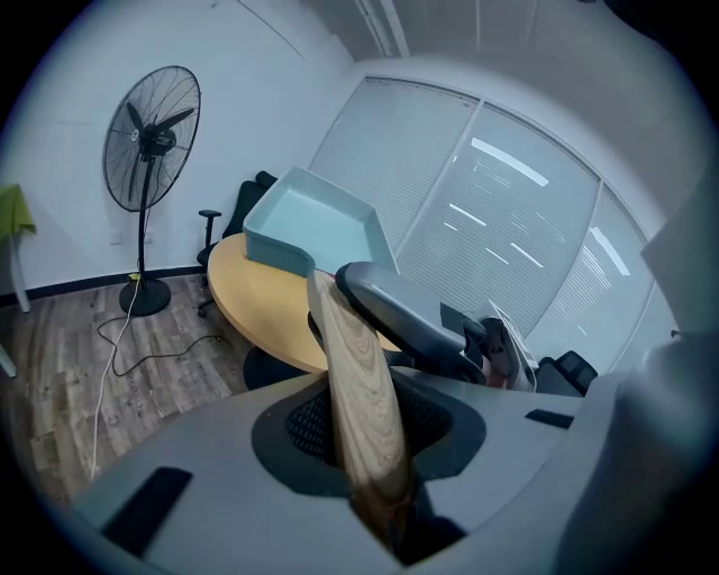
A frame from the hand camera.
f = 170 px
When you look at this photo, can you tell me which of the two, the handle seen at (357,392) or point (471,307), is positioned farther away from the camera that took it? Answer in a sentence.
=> Point (471,307) is further.
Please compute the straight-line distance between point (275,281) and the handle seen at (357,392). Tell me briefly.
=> Somewhere around 19.3 inches.
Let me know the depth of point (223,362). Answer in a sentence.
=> It's roughly 30.7 inches from the lens.
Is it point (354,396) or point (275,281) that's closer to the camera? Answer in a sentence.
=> I'd say point (354,396).
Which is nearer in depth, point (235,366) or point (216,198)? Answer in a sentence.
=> Point (235,366) is closer.
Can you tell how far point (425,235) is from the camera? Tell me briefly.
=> Close to 39.9 inches.
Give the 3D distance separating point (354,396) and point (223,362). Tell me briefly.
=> Around 44.4 inches.
